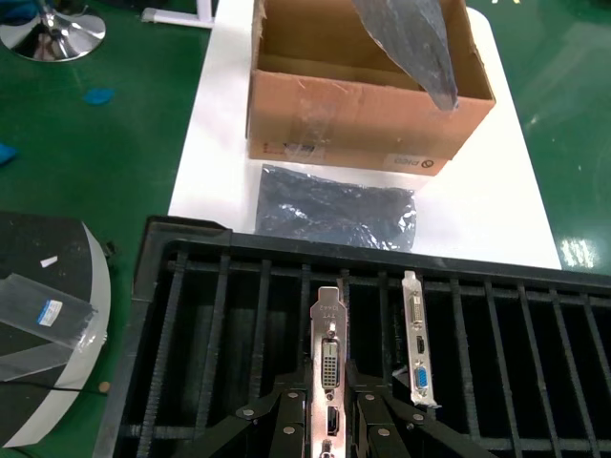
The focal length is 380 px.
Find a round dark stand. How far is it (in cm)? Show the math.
Location: (43, 245)
Opposite edges: (55, 217), (55, 425)
Span in pixels = 425 - 217 = 208 px
True span ~ 46.4 cm
Distance = focal length * true span / span in pixels = 380 * 46.4 / 208 = 84.8 cm
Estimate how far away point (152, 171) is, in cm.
128.7
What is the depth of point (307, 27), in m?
0.616
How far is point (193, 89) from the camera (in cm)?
149.4
